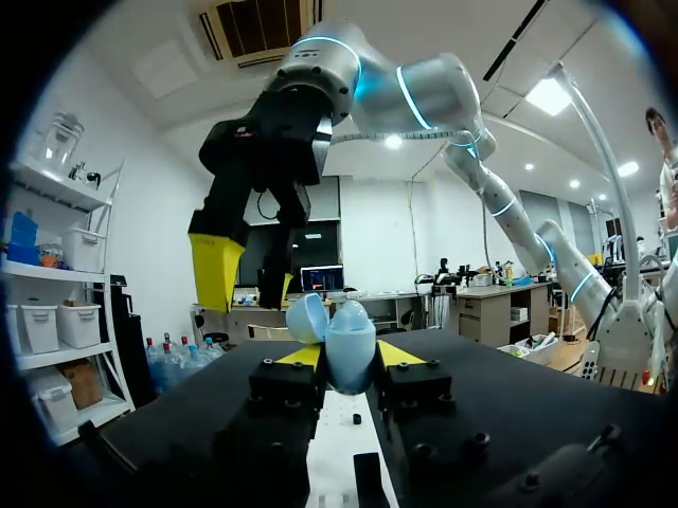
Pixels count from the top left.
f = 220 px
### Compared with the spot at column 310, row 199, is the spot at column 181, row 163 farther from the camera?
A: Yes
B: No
B

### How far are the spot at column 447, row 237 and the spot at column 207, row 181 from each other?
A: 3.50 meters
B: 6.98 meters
A

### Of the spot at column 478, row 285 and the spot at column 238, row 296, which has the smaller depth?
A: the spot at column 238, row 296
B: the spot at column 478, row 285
B

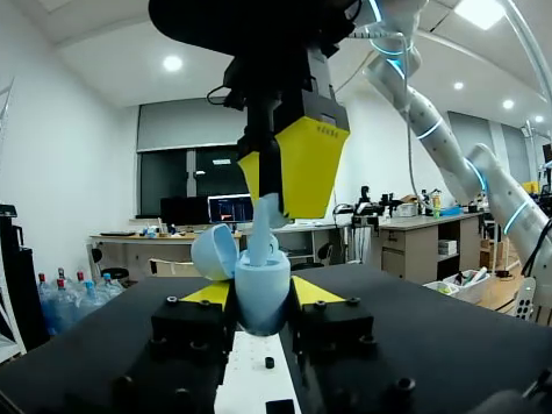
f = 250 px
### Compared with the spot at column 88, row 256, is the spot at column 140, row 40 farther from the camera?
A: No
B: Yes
A

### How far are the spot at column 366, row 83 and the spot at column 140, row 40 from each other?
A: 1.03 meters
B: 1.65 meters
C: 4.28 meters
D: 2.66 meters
D

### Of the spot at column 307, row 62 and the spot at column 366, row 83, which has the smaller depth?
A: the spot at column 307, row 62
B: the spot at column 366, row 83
A

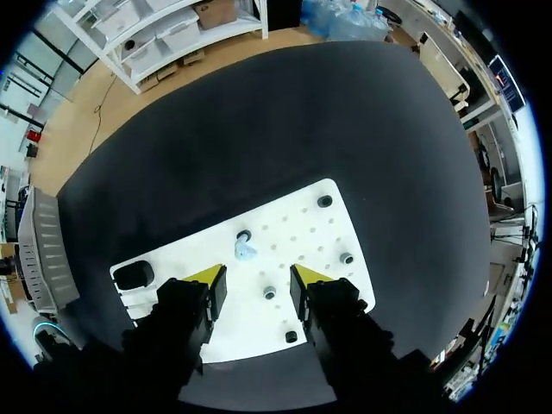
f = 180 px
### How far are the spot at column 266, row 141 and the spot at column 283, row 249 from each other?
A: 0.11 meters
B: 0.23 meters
A

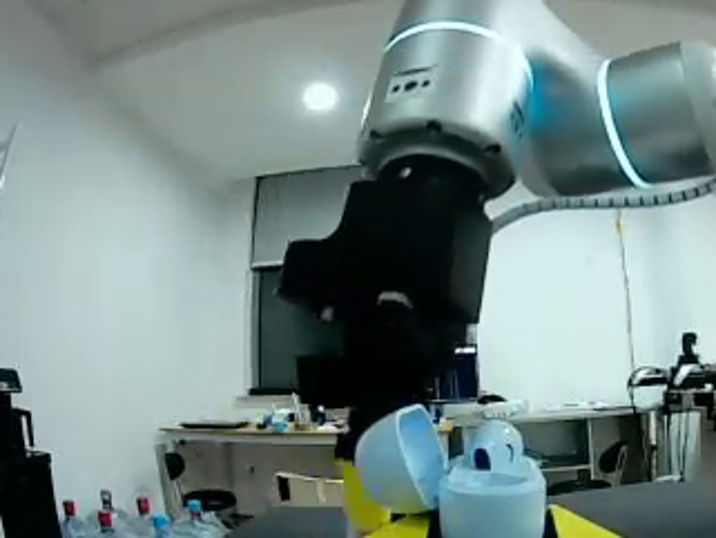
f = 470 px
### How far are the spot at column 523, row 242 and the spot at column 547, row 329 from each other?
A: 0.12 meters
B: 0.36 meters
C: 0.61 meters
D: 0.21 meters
C

